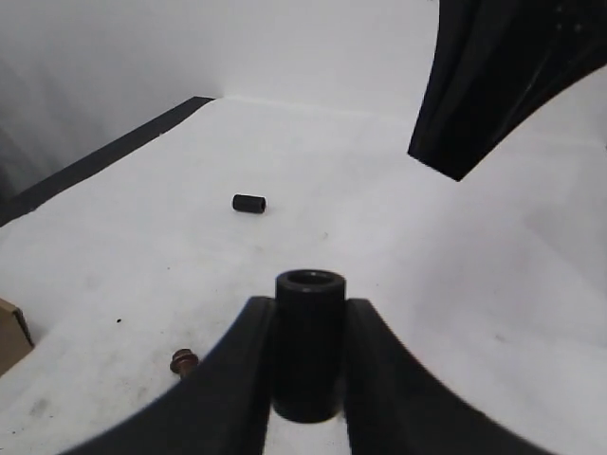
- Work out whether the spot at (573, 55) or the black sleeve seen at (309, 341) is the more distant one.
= spot at (573, 55)
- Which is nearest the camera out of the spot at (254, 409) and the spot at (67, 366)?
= spot at (254, 409)
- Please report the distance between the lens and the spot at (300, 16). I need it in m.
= 0.666
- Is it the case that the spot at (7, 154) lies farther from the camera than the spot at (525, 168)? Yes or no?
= Yes.
